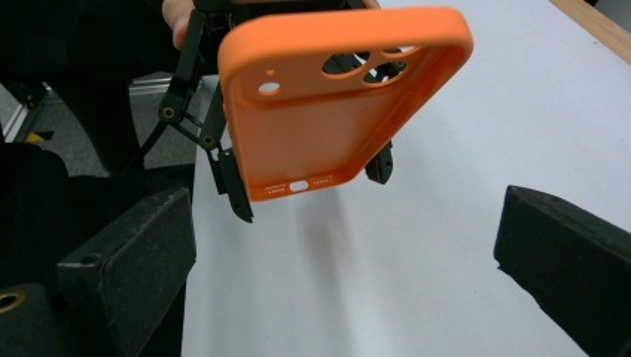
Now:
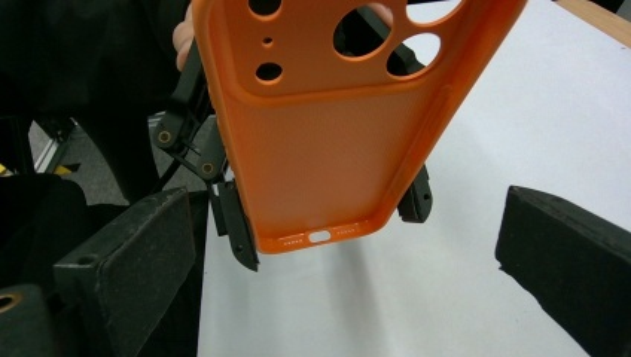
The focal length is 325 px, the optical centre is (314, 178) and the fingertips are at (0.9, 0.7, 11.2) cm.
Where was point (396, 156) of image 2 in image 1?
[366, 133]
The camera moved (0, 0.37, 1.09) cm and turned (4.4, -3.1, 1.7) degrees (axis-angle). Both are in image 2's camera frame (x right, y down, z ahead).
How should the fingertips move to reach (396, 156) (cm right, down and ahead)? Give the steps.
Same point in image 1: (366, 133)
Lens distortion: small, but the point shifts too little to triangulate reliably
Depth: about 13.4 cm
Right of the camera = (x - centre x) * depth / focal length = (396 - 314) * 13.4 / 325 = 3.4 cm
Down from the camera = (y - centre y) * depth / focal length = (156 - 178) * 13.4 / 325 = -0.9 cm
Offset = (right, down, depth) - fingertips = (3.4, -0.9, 13.4) - (0.9, 0.7, 11.2) = (2.5, -1.6, 2.2) cm
Is that point where the fingertips would close? no
